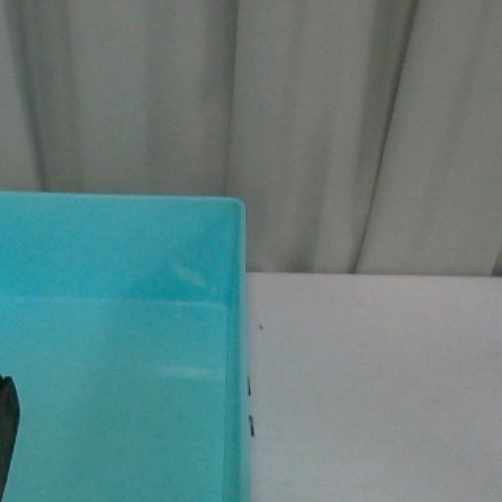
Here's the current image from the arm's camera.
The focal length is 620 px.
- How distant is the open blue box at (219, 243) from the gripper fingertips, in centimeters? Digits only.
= 41.7
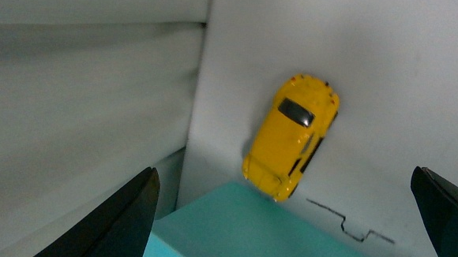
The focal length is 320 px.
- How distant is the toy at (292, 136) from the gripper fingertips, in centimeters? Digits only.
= 11.4
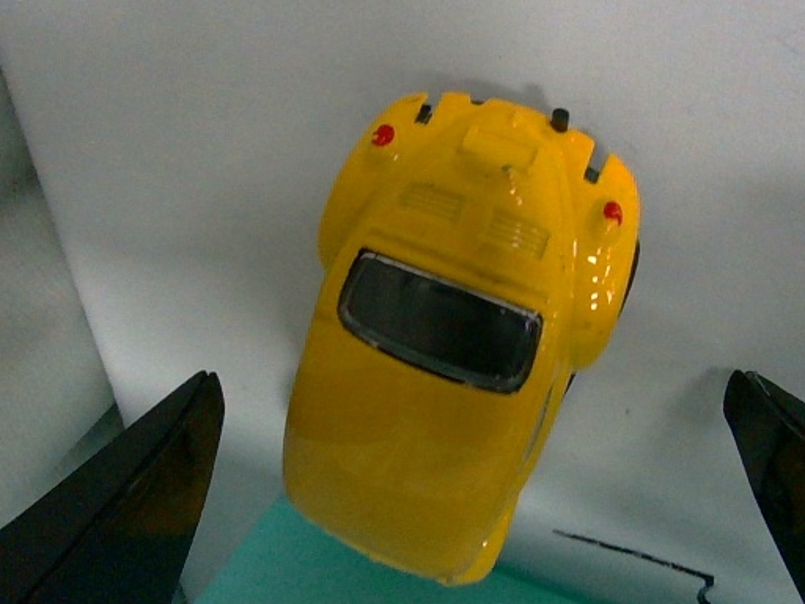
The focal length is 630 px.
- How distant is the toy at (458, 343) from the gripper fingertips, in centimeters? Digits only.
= 2.7
